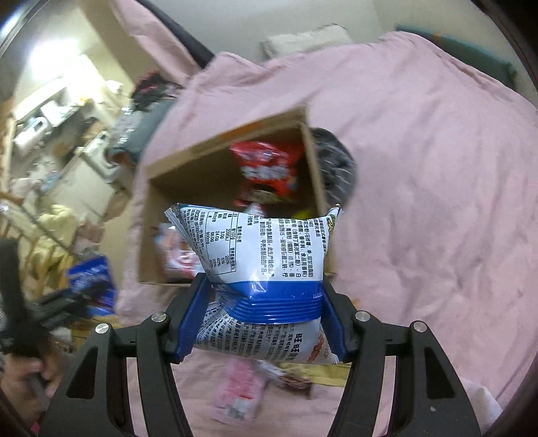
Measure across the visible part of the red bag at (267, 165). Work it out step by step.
True size ≈ 7.9 cm
Opposite edges: (266, 143), (271, 203)
Size in the image = √((271 - 266)² + (203 - 143)²) = 60 px
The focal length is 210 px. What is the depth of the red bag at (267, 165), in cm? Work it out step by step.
Depth = focal length × true size / size in the image = 210 × 7.9 / 60 = 27.6 cm
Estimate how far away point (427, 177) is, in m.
0.25
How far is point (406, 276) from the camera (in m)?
0.21
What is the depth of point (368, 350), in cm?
5.4
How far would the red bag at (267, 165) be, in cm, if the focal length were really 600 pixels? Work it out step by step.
Depth = focal length × true size / size in the image = 600 × 7.9 / 60 = 79.0 cm
